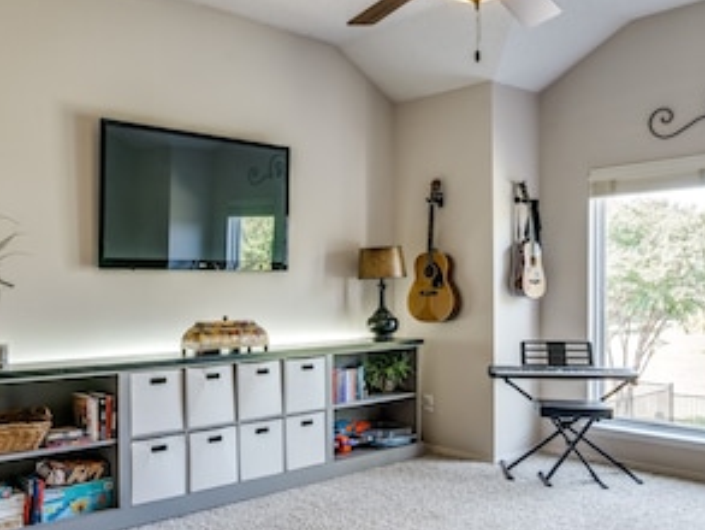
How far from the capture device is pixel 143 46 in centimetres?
399

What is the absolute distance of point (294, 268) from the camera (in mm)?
4753

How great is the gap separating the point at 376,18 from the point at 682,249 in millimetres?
2813

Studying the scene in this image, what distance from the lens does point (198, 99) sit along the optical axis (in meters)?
4.24

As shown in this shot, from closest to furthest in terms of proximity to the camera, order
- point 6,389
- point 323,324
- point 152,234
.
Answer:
point 6,389 < point 152,234 < point 323,324

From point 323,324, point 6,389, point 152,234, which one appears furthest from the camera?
point 323,324

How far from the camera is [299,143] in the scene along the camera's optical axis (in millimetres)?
4807

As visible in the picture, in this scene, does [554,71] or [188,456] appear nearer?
[188,456]

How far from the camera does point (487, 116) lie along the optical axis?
494cm

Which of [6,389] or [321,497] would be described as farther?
[321,497]

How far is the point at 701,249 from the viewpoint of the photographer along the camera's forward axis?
464 centimetres

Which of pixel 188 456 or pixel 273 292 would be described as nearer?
pixel 188 456

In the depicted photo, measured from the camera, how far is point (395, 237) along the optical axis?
5.41 m

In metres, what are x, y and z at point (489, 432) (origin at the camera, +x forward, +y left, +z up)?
(4.78, -0.87, -1.10)

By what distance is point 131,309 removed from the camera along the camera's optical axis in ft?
12.7

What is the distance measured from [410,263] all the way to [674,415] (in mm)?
1943

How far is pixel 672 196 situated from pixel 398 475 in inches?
96.4

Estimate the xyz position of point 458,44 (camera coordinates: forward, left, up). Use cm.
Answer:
(466, -64, 138)

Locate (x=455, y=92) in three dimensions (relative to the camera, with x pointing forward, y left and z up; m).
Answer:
(5.12, -0.68, 1.19)

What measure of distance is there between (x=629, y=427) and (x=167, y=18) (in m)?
3.87

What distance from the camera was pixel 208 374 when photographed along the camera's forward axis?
3.72 metres

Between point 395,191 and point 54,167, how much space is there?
262cm

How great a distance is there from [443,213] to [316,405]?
1.71 meters
